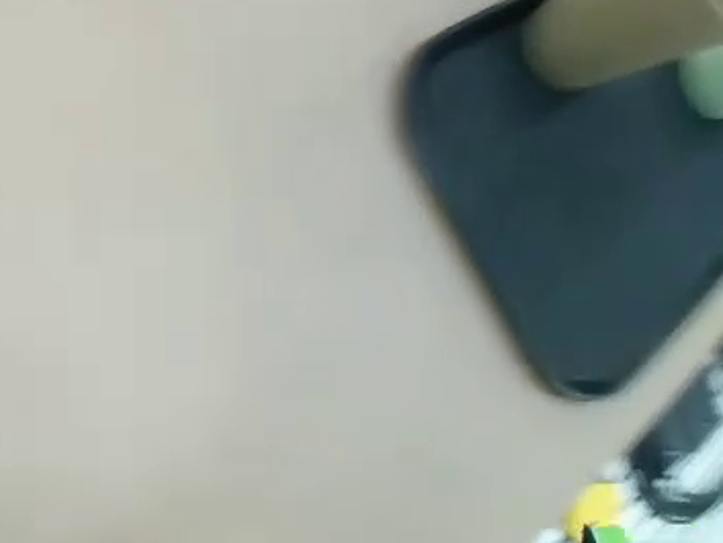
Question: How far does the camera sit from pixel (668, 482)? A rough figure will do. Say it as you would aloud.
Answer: Sixty-nine centimetres.

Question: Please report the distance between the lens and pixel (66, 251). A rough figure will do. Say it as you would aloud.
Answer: Thirty-five centimetres.

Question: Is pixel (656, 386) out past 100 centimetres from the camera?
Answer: No.

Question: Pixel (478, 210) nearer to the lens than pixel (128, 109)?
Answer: No.

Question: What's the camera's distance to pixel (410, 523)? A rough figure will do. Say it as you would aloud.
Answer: Forty-one centimetres.

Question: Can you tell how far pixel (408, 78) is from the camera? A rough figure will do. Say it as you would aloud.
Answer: Forty-four centimetres.

